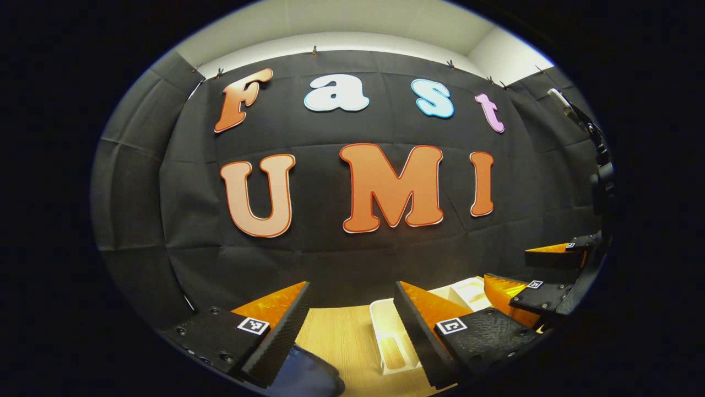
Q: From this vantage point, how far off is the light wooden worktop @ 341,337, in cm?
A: From the viewpoint of this photo, the light wooden worktop @ 341,337 is 42 centimeters away.
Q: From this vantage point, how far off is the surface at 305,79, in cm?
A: From the viewpoint of this photo, the surface at 305,79 is 48 centimeters away.
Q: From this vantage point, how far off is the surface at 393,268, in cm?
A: From the viewpoint of this photo, the surface at 393,268 is 62 centimeters away.
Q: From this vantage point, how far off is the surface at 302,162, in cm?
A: From the viewpoint of this photo, the surface at 302,162 is 52 centimeters away.
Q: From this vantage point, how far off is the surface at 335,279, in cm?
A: From the viewpoint of this photo, the surface at 335,279 is 60 centimeters away.
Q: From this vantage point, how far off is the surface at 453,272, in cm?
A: From the viewpoint of this photo, the surface at 453,272 is 64 centimeters away.
